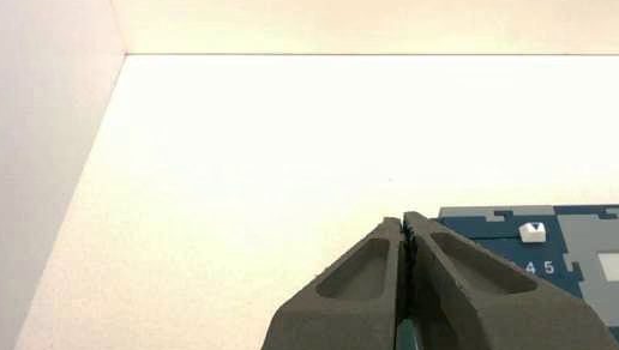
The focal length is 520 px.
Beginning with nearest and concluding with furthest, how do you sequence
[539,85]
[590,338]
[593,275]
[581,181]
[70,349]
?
[590,338], [593,275], [70,349], [581,181], [539,85]

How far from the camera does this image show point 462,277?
94 millimetres

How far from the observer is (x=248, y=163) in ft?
1.90

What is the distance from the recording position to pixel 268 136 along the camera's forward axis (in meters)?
0.60

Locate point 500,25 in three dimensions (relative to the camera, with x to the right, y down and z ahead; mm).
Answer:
(250, -195, 646)

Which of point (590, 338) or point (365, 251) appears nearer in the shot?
point (590, 338)

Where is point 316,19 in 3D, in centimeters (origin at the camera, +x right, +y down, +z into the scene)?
(1.0, -19.8, 65.5)

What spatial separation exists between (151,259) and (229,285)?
82 mm

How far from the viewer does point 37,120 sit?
1.634ft

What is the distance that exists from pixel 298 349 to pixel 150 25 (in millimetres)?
659

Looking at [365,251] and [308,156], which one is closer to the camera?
[365,251]

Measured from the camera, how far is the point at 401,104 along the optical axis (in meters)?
0.62

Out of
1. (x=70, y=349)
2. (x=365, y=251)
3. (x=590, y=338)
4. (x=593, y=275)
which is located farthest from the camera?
(x=70, y=349)

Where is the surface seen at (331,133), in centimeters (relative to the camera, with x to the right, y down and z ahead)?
(2.7, -4.8, 60.2)

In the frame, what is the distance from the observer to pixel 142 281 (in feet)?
1.64

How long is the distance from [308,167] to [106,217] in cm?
20.9

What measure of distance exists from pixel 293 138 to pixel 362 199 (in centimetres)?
11.5

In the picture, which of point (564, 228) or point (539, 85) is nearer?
point (564, 228)

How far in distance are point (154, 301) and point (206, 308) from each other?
0.159 feet

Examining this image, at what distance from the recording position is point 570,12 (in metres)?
0.63

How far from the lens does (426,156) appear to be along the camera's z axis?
57.2cm

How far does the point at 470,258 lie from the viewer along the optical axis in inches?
4.07

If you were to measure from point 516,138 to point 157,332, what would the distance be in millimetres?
425
